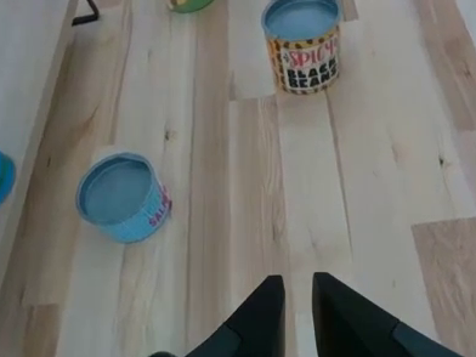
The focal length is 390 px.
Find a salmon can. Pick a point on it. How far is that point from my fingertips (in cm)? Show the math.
Where the fingertips would meet: at (296, 291), depth ≈ 11.0 cm
Salmon can: at (122, 199), depth ≈ 30.7 cm
Ahead = object depth − fingertip depth = 30.7 − 11.0 = 19.7 cm
Right of the fingertips ≈ -11.8 cm
Down from the fingertips ≈ -3.7 cm
Distance = √(ahead² + right² + down²) = √(19.7² + (-11.8)² + (-3.7)²) = 23.3 cm
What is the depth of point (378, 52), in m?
0.364
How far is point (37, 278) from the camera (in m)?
0.317
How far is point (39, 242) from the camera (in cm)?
33.3
